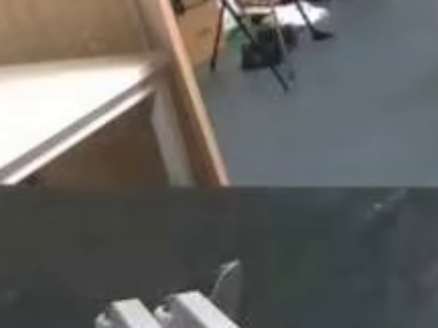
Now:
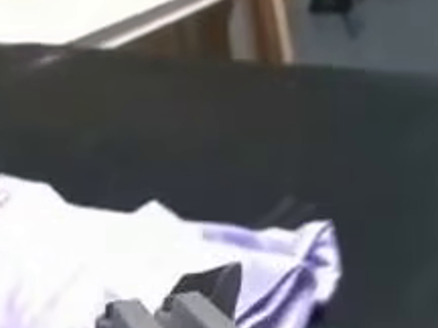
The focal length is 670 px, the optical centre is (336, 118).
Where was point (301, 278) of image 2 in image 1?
out of view
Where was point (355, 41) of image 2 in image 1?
[288, 94]
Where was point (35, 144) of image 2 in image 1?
out of view
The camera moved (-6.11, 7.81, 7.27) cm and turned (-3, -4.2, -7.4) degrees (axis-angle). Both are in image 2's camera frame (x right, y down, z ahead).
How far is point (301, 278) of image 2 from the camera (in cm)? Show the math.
Same point in image 1: out of view, so can't triangulate
Depth ≈ 32.0 cm
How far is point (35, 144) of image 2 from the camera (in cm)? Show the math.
Same point in image 1: out of view, so can't triangulate
Depth ≈ 57.4 cm
